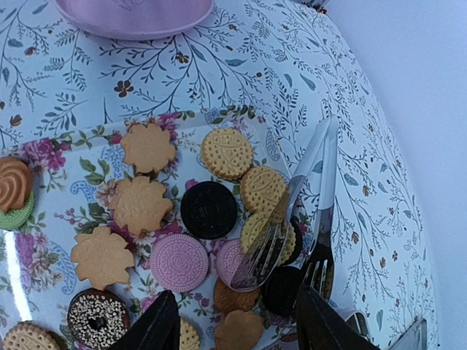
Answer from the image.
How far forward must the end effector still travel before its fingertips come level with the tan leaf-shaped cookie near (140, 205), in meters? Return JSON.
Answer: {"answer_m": 0.078}
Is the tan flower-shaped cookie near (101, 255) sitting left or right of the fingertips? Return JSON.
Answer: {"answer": "left"}
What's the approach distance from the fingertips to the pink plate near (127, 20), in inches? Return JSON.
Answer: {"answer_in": 8.4}
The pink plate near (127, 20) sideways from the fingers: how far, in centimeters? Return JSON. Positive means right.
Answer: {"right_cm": -11.9}
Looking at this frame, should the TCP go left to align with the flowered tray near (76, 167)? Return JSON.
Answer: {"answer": true}
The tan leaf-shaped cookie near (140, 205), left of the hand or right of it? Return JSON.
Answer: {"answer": "left"}
